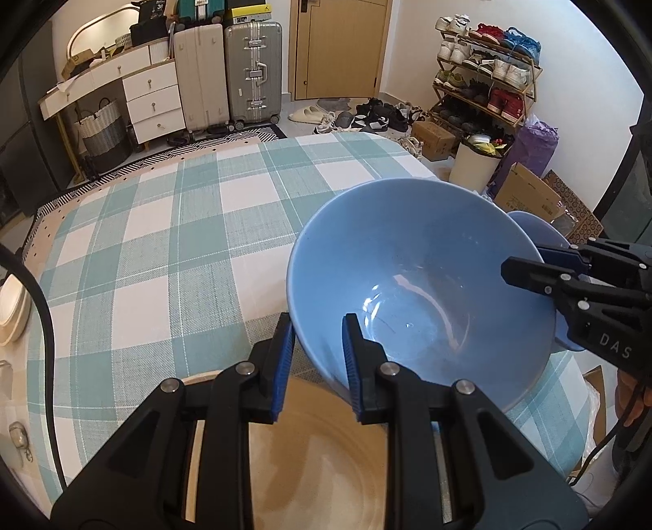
Where along the depth axis is the surface at 311,393, counting from the camera? Answer in a sentence. Answer: From the lens, the surface at 311,393 is about 17.8 cm away.
Along the viewing direction, how far away is the surface at 289,112? Answer in a sentence. Answer: The depth of the surface at 289,112 is 205.5 cm.
Quick one: the surface at 348,295 or the surface at 161,286, which is farther out from the camera? Answer in a sentence. Answer: From the camera's viewpoint, the farther of the surface at 161,286 and the surface at 348,295 is the surface at 161,286.
Tell me which of the surface at 354,118 and the surface at 516,365 sits nearer to the lens. Answer in a sentence. Answer: When the surface at 354,118 and the surface at 516,365 are compared by distance to the camera, the closer is the surface at 516,365.
What's the depth of the surface at 165,128 in this frame? Answer in a sentence. Answer: The distance between the lens and the surface at 165,128 is 146.4 cm.
If you measured straight from the surface at 311,393 to the surface at 161,286 with a ruler, what would you get? Answer in a sentence. Answer: The surface at 311,393 and the surface at 161,286 sit about 23.1 cm from each other.
I need the actual distance from the surface at 348,295 to the surface at 516,365, not the on-screen one. Answer in a sentence. Answer: The surface at 348,295 and the surface at 516,365 are 15.6 cm apart.
I'd like to know the distance between the surface at 165,128 and the surface at 354,118. Answer in a sentence. Answer: The actual distance between the surface at 165,128 and the surface at 354,118 is close to 154.4 cm.
